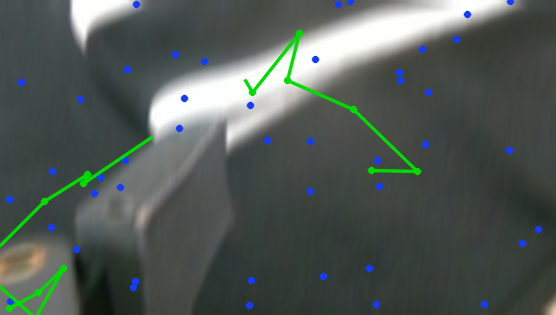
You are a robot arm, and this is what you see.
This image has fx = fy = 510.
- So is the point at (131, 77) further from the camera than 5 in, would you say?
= yes
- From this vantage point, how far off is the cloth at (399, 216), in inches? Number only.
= 5.0
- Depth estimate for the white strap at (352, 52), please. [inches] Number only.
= 6.1
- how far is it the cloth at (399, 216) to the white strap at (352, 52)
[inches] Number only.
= 2.2
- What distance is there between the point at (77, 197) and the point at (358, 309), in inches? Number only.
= 3.3
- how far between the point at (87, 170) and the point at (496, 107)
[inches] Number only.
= 4.8
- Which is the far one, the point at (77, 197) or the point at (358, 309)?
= point at (77, 197)
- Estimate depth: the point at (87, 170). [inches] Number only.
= 6.2
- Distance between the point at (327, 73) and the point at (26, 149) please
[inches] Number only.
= 3.7
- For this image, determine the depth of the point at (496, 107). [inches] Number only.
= 5.6
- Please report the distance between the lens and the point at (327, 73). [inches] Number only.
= 6.0
